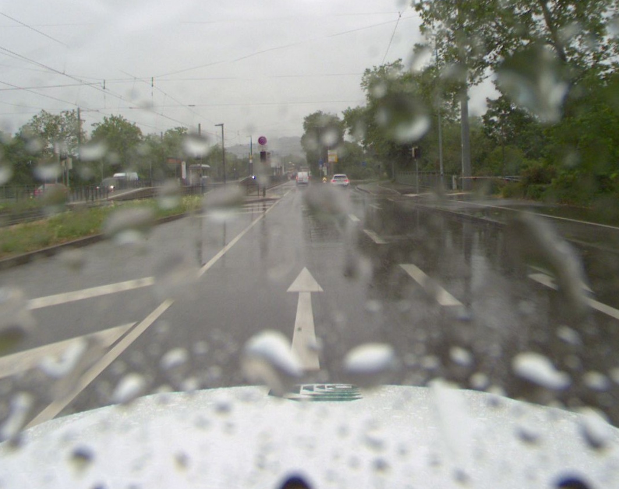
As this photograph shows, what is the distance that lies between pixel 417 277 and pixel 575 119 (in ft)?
40.5

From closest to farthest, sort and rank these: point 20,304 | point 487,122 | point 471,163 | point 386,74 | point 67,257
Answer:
point 20,304, point 67,257, point 471,163, point 487,122, point 386,74

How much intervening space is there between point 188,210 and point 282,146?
54.7 ft

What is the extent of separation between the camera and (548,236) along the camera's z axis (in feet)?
41.5

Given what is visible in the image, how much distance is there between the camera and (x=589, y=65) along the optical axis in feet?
62.5

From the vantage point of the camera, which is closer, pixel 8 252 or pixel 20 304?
pixel 20 304

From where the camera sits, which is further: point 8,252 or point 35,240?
point 35,240

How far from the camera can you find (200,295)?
295 inches

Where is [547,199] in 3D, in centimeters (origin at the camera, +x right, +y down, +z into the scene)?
(894, -173, 2134)

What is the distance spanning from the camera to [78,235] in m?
13.1

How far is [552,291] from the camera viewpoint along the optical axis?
24.1 ft

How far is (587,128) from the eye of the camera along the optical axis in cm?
1876

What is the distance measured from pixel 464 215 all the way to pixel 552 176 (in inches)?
277

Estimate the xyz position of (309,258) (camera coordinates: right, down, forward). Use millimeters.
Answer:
(-10, 225, 10476)

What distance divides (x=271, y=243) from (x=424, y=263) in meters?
29.0

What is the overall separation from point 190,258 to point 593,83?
16.2 metres

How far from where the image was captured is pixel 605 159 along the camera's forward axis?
62.8 feet

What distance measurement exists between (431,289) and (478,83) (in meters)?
15.8

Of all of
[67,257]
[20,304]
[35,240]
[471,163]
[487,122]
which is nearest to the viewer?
[20,304]

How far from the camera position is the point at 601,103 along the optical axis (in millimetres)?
17789

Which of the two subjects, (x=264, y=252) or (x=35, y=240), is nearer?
(x=35, y=240)

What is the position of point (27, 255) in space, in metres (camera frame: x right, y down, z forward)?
(-5.14, 0.17, 10.33)

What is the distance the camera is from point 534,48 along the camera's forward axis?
20.5 metres
